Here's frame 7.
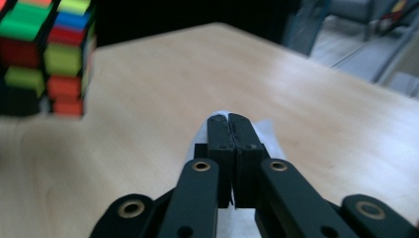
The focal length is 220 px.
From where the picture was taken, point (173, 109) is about 0.282 metres away.
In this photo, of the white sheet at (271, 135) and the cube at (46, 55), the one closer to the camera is the cube.
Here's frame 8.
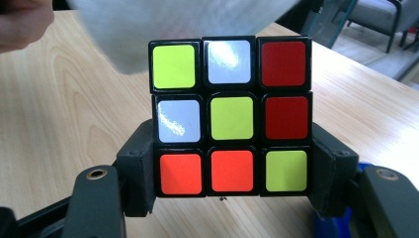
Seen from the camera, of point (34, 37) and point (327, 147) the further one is point (34, 37).
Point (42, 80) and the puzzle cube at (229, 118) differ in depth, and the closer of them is the puzzle cube at (229, 118).
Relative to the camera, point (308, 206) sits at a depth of 0.170 metres.
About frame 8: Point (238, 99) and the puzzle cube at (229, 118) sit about 0.008 metres from each other.
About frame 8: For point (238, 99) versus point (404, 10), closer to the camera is point (238, 99).
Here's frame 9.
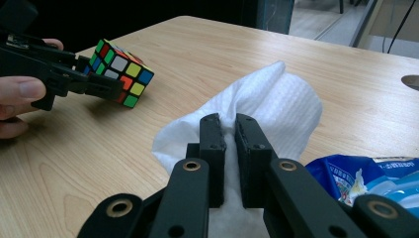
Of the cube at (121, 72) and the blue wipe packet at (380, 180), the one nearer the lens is the blue wipe packet.
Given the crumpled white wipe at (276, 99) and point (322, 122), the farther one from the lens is point (322, 122).
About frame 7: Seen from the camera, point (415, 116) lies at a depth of 0.309 metres.
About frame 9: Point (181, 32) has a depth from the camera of 0.505 metres.
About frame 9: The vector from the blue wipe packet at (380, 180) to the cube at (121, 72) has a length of 0.272 metres.
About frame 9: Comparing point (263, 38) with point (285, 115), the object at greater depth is point (263, 38).
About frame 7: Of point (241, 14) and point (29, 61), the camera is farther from point (241, 14).
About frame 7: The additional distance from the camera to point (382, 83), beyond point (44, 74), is 1.192 metres.
